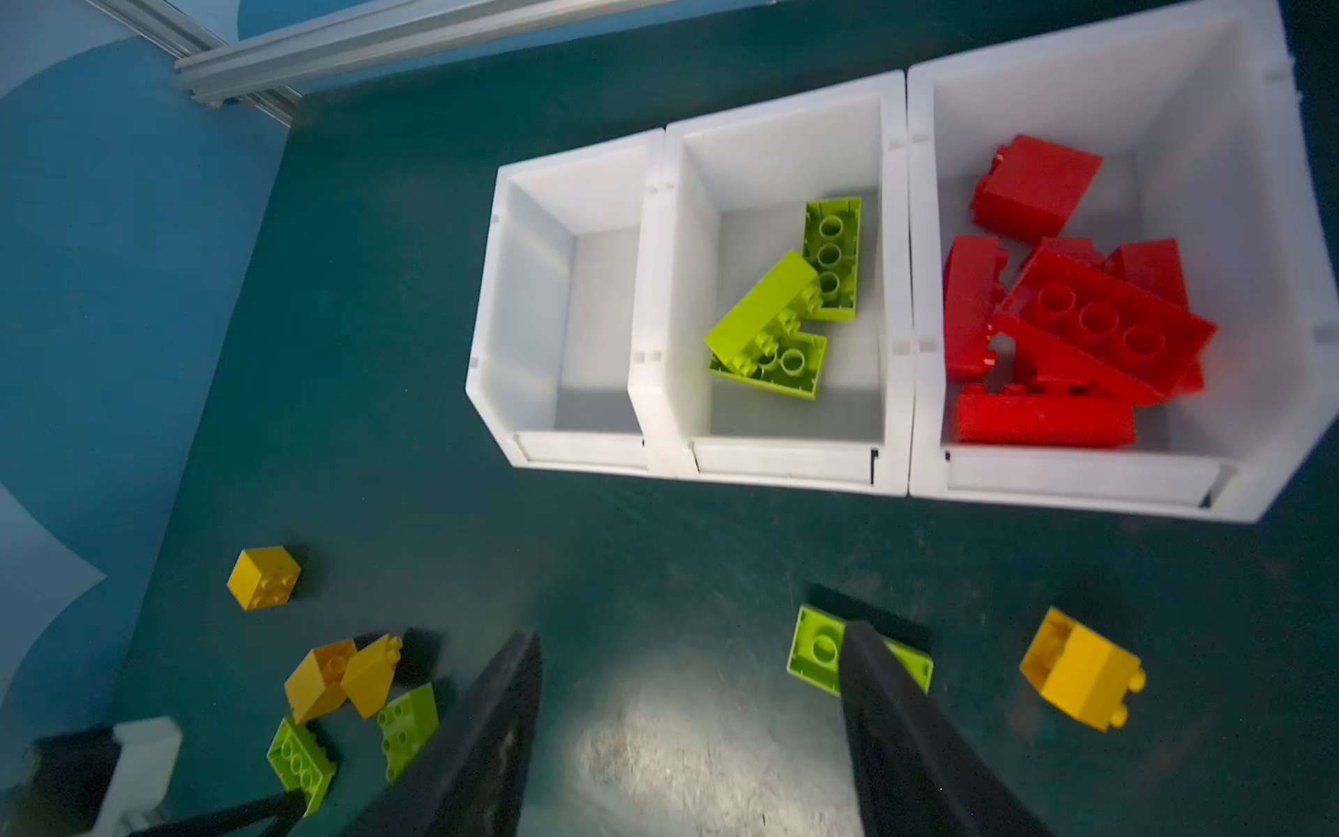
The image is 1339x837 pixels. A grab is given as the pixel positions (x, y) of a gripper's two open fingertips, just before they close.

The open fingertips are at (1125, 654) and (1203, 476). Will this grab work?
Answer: No

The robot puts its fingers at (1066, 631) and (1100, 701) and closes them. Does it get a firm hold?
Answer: No

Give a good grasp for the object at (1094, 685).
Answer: [[1012, 627], [1165, 713]]

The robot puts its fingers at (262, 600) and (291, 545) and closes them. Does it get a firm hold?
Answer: Yes

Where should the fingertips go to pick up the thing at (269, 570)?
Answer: [[268, 612], [297, 550]]

